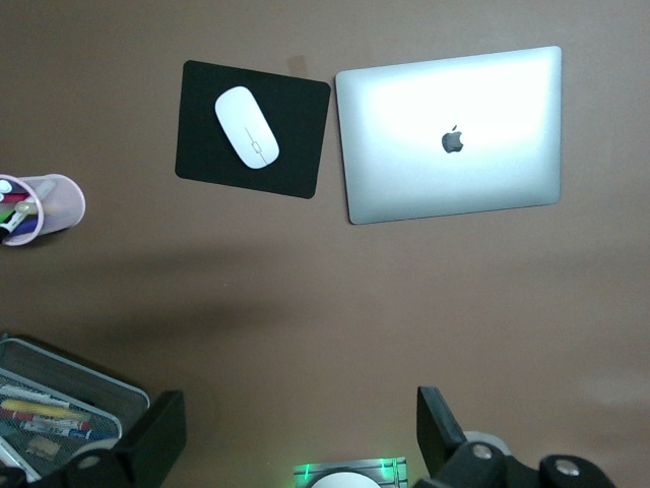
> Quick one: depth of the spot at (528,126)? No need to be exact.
54 centimetres
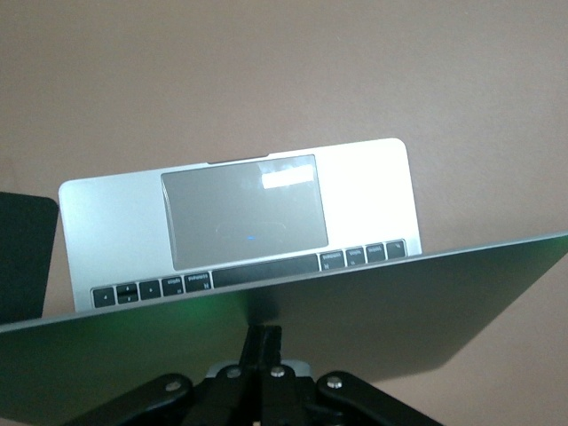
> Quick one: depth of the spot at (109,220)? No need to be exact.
29 centimetres
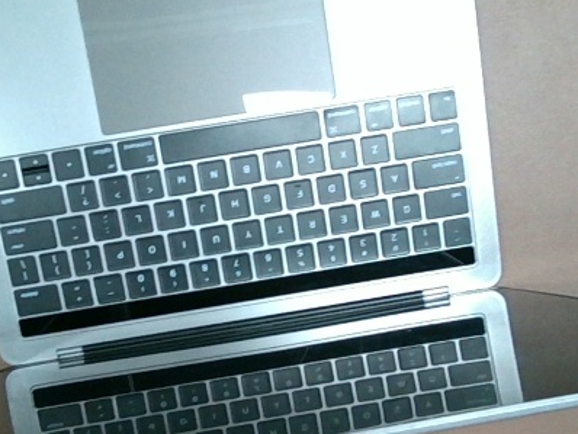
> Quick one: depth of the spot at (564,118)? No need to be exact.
35 centimetres
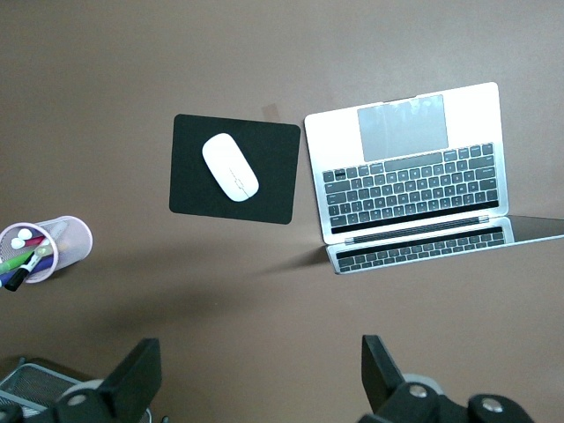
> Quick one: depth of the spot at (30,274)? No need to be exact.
50 centimetres
